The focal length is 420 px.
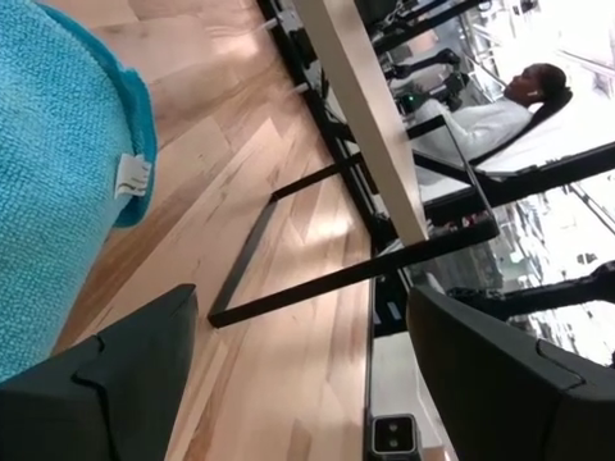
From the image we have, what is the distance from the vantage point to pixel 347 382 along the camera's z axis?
1.534 ft

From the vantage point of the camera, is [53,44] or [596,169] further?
[596,169]

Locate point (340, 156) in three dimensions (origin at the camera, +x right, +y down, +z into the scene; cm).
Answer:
(5.6, -13.0, 74.6)

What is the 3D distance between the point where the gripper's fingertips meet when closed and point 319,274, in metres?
0.397

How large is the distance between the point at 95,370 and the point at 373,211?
76.4 centimetres

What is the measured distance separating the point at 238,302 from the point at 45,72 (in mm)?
209

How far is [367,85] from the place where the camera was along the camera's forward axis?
0.224 meters

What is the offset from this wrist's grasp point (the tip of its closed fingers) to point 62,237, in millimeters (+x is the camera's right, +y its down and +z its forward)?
(-95, -17, 41)

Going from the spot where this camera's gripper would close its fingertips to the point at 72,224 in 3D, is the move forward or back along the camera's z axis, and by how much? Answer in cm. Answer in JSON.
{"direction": "forward", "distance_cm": 4.5}

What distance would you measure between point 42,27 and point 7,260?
9.6cm

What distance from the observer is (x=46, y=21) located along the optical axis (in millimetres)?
161

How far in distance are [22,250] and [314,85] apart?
24.84 inches

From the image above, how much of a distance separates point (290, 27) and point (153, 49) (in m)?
0.413

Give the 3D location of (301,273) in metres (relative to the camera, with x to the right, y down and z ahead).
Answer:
(-0.007, 0.047, 0.454)

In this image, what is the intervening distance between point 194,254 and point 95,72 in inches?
5.70

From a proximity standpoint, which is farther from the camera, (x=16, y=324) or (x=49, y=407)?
(x=16, y=324)

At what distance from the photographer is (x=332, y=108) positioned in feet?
2.370

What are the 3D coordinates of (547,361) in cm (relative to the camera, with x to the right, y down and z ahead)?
(3.8, 2.1, 6.9)

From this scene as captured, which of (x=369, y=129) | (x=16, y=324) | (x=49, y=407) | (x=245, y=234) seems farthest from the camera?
(x=245, y=234)

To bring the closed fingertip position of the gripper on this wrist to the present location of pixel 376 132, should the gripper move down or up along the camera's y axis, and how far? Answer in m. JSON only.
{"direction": "up", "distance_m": 0.067}

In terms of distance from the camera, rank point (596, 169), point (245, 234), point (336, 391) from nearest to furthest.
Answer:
point (245, 234) < point (336, 391) < point (596, 169)

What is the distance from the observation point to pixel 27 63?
6.05 inches

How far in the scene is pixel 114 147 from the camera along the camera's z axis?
0.176 meters

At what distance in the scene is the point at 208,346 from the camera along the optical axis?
268 millimetres

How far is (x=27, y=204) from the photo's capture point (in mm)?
141

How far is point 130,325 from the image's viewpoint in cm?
7.6

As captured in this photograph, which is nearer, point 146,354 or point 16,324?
point 146,354
